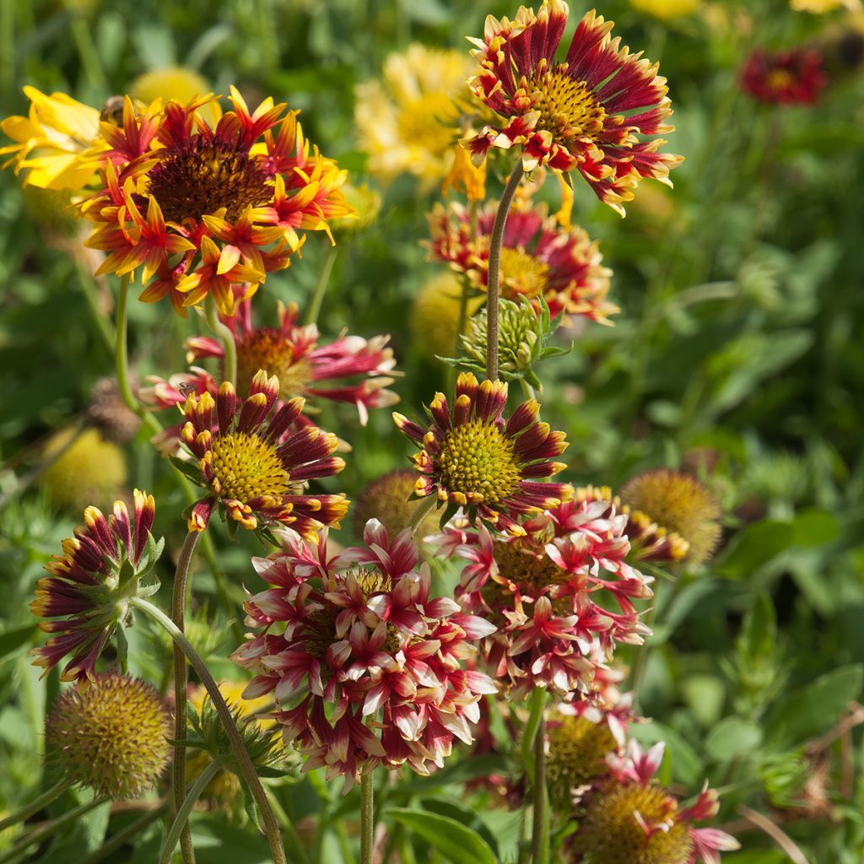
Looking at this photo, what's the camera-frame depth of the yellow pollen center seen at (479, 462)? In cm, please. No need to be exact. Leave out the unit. 34
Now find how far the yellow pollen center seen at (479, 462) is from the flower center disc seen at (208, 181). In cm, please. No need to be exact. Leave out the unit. 8
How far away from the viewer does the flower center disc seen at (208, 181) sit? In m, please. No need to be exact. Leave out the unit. 0.37
